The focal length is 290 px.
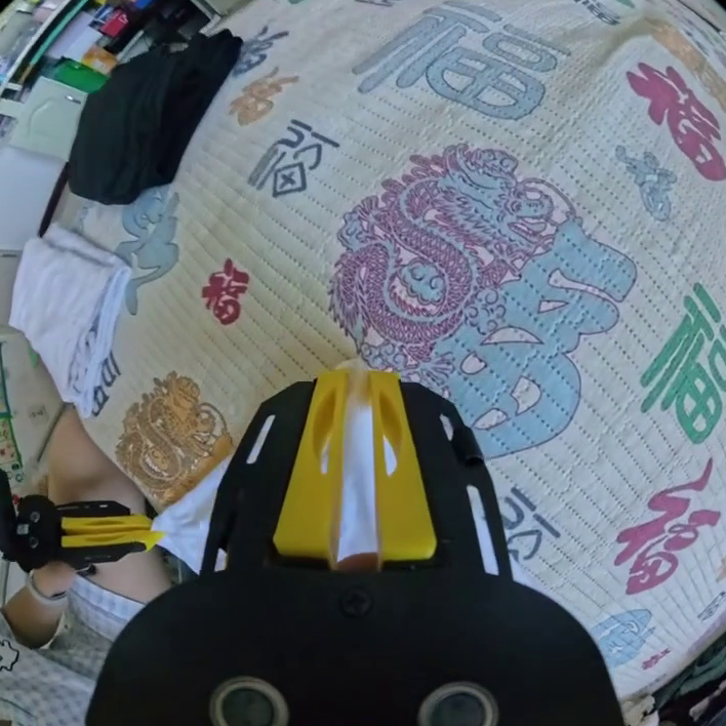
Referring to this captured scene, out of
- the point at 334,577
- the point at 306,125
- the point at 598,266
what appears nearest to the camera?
the point at 334,577

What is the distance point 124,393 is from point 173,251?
148 millimetres

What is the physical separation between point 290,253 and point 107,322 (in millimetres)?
224

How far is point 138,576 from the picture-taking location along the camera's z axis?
0.756ft

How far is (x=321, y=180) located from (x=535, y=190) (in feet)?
0.416

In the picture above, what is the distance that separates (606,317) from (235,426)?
24.7cm

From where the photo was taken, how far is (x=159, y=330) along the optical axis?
0.213m

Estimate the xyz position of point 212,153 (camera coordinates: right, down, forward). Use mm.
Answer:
(-124, -176, 184)

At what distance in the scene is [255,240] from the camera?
17.6 centimetres

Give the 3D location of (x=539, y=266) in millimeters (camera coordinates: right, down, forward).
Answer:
(93, -52, 131)

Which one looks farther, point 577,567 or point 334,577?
point 577,567

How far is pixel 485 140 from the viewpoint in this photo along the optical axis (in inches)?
5.18

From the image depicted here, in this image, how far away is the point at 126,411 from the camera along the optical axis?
0.738 feet

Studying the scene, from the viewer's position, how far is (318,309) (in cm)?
16.7

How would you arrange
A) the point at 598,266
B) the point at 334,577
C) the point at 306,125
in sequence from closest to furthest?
the point at 334,577 < the point at 598,266 < the point at 306,125

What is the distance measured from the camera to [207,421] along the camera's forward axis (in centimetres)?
20.3

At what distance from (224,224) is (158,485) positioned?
0.796 feet

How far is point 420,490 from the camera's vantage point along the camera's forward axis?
2.71 inches

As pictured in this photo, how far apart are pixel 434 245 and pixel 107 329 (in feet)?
1.029

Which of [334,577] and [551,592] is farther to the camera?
[551,592]

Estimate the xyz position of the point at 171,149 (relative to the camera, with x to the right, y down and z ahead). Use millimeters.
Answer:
(-172, -197, 185)

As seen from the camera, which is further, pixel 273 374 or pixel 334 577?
pixel 273 374

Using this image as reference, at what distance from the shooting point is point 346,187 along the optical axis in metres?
0.156
